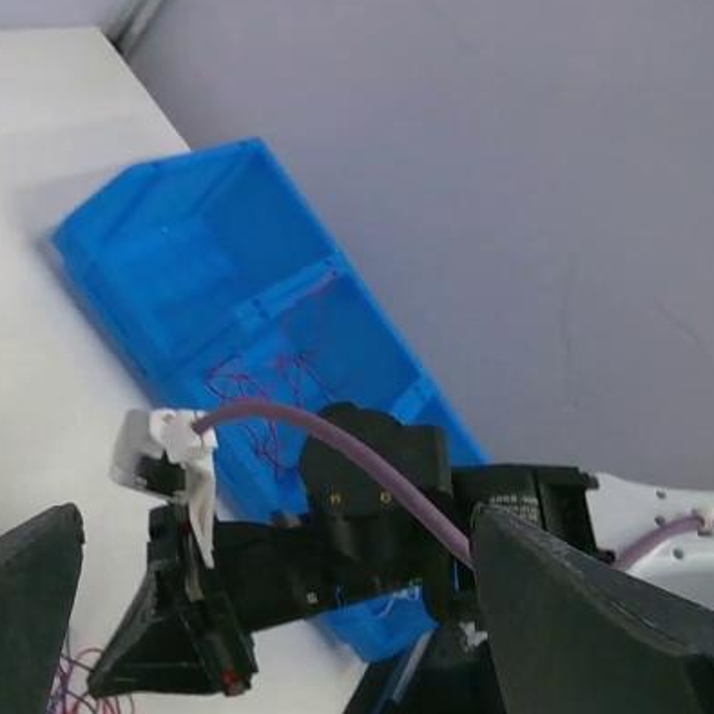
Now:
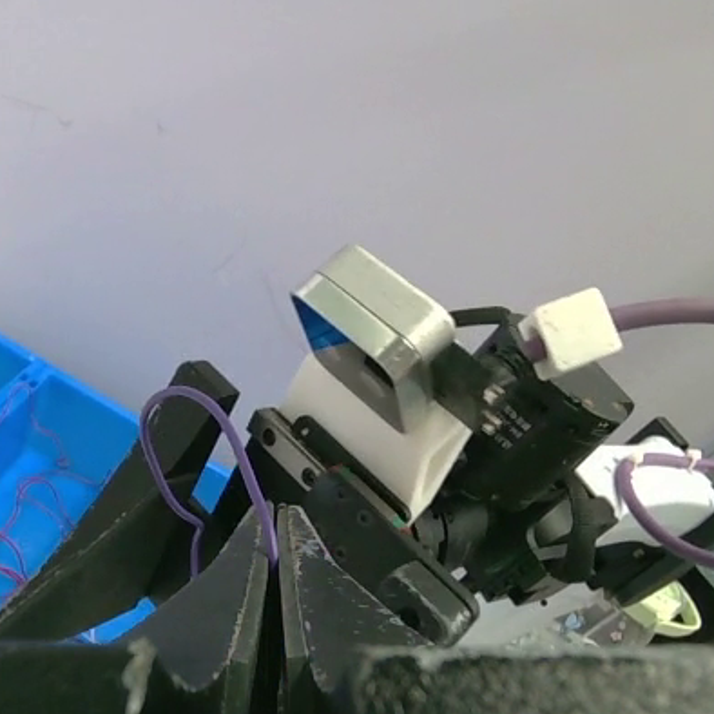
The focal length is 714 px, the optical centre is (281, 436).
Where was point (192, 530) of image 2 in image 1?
moved
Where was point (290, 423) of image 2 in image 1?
moved
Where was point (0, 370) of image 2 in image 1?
[303, 249]
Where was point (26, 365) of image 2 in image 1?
[330, 253]
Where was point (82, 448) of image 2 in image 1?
[335, 350]
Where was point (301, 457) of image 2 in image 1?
moved
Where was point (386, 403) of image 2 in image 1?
moved
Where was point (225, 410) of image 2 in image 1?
moved
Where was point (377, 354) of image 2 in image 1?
moved
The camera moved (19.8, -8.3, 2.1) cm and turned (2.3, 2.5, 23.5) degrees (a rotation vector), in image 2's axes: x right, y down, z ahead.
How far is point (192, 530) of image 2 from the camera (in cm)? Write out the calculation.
In image 1: it moved, so can't triangulate
Depth ≈ 25.2 cm
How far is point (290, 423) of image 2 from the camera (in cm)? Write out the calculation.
In image 1: it moved, so can't triangulate
Depth ≈ 24.0 cm
